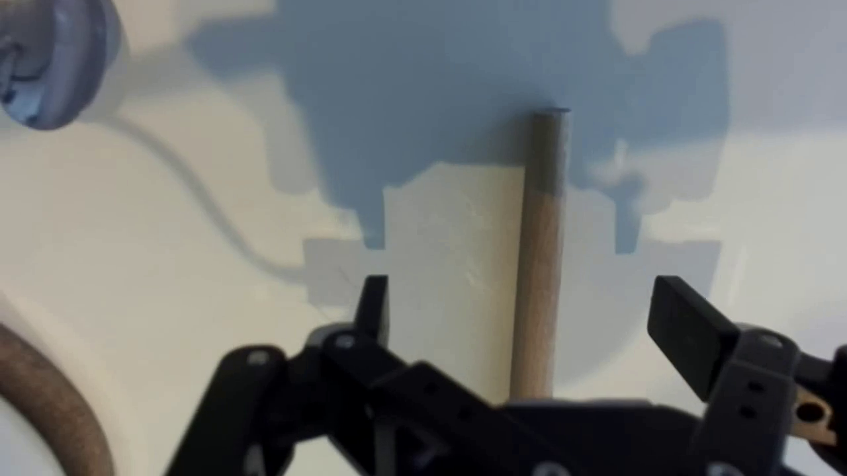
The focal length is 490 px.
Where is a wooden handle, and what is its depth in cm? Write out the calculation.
Position in the image: (542, 230)
Edge pixels: (519, 252), (561, 255)
Size in pixels = sqrt((561 - 519)^2 + (255 - 252)^2) = 42 px
True size: about 1.5 cm
Depth = focal length * true size / size in pixels = 490 * 1.5 / 42 = 17.5 cm
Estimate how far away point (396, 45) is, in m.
0.155
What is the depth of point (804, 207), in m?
0.178
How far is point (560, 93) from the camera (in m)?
0.161
